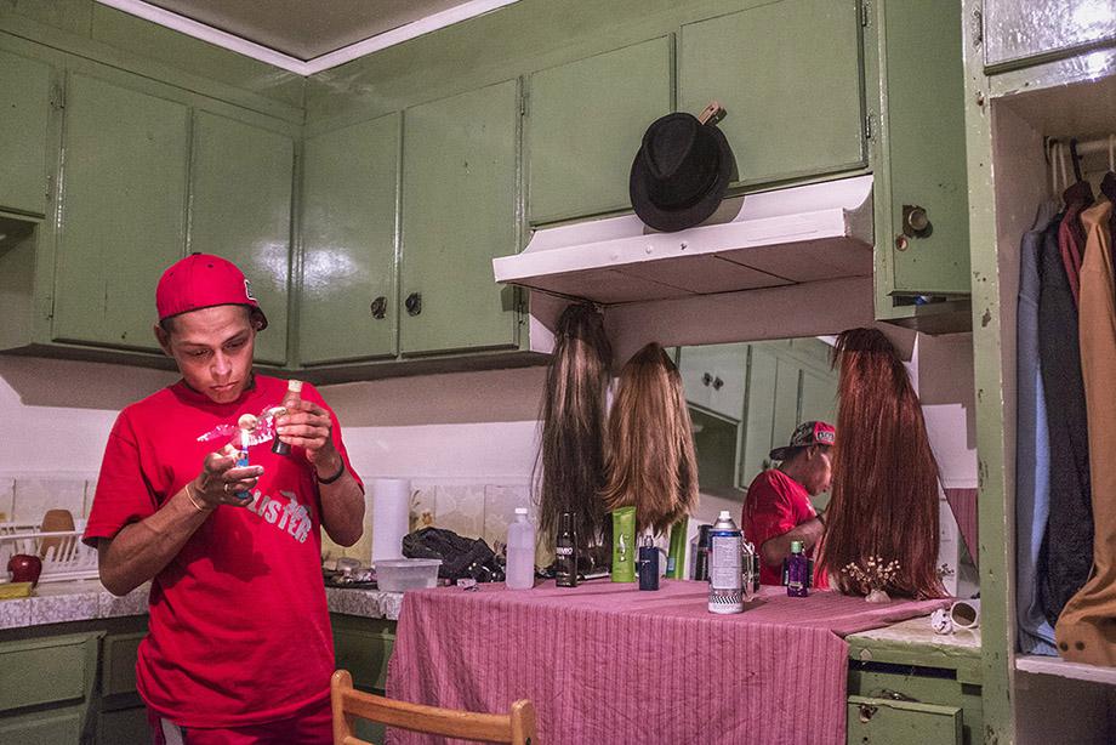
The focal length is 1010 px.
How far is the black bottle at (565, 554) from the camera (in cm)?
283.4
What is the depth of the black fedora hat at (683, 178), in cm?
262.9
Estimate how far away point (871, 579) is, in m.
2.58
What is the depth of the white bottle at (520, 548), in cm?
281.2
